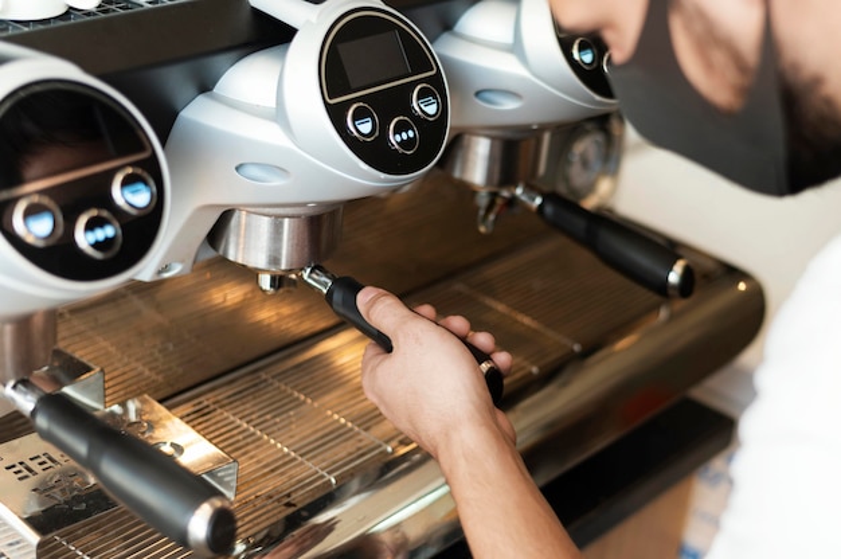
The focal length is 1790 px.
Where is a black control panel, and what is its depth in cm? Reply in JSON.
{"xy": [384, 92], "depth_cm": 109.5}
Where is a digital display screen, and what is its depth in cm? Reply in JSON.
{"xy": [374, 59], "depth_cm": 109.7}
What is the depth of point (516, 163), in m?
1.320
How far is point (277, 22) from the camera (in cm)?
113.2
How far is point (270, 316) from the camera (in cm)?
131.7
